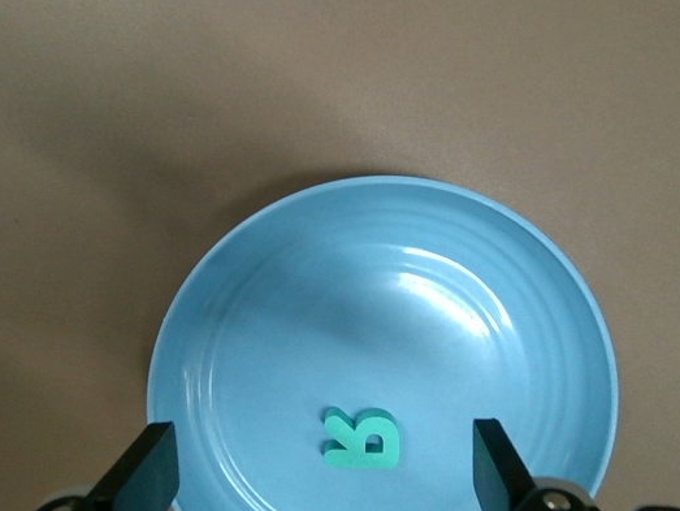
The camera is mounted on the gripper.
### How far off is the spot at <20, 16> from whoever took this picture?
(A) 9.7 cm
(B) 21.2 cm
(B) 21.2 cm

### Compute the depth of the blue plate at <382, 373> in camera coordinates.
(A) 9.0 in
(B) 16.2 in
(A) 9.0 in

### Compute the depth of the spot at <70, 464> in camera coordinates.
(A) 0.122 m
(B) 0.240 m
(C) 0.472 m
(B) 0.240 m

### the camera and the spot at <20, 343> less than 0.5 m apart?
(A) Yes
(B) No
(A) Yes

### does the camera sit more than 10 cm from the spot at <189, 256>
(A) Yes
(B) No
(A) Yes

